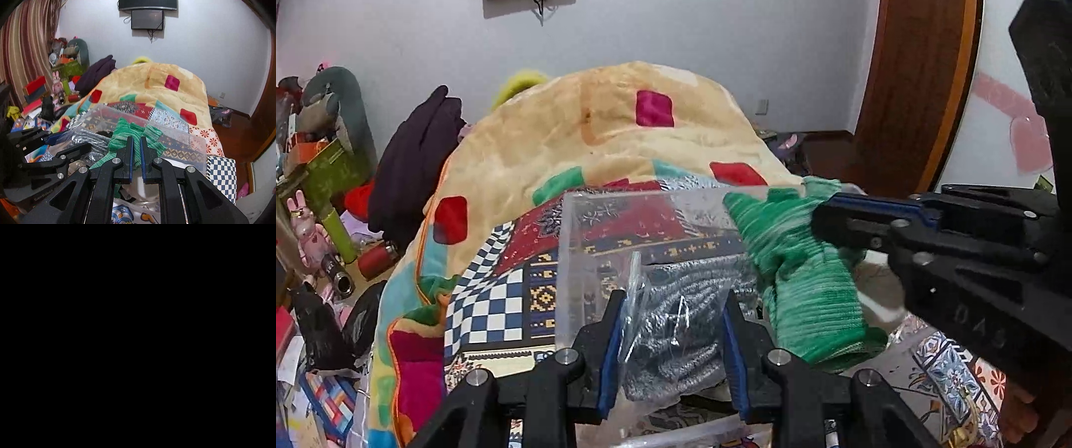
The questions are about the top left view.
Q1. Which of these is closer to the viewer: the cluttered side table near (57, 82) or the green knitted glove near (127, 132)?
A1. The green knitted glove.

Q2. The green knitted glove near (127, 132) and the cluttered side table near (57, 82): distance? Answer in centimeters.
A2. Approx. 108.7 cm.

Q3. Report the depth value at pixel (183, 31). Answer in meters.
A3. Approx. 0.906 m.

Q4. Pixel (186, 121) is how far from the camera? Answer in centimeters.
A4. Approx. 41.9 cm.

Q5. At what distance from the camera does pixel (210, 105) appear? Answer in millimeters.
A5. Approx. 1068 mm.

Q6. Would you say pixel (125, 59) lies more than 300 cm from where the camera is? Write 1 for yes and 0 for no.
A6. 0

